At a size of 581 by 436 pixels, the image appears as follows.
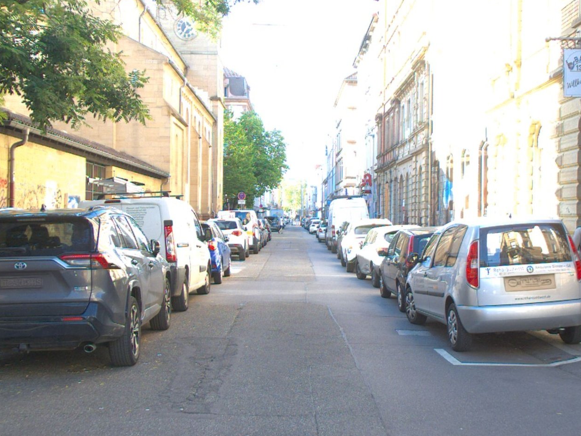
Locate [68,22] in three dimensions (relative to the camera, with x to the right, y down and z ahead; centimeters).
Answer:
(-284, -238, 969)

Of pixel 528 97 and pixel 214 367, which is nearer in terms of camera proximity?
pixel 214 367

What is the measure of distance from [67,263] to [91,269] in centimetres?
24

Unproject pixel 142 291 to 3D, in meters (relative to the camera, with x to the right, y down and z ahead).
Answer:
(-1.68, 0.79, 8.55)

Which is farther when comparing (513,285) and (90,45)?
(90,45)

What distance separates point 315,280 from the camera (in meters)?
20.5

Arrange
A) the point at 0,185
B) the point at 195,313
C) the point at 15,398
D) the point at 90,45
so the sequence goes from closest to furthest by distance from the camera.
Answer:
the point at 15,398 → the point at 90,45 → the point at 195,313 → the point at 0,185

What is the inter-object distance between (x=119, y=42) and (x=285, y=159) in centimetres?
6835

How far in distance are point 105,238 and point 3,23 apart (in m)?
3.69

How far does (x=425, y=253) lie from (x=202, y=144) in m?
43.5

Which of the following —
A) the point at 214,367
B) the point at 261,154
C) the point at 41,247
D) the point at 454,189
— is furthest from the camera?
the point at 261,154

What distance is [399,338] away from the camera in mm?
10492

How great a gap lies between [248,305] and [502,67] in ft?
37.7

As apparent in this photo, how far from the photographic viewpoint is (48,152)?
64.9 ft

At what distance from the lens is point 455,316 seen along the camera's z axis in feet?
31.1

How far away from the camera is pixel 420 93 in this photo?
34.3m

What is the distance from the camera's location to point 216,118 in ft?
198

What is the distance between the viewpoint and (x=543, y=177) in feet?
61.4

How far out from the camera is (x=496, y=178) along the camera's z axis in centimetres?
2175

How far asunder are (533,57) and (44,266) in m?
14.5

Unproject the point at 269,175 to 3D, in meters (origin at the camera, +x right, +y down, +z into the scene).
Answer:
(-2.11, -4.15, 76.92)

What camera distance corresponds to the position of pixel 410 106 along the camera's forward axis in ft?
129

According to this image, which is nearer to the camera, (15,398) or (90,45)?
(15,398)
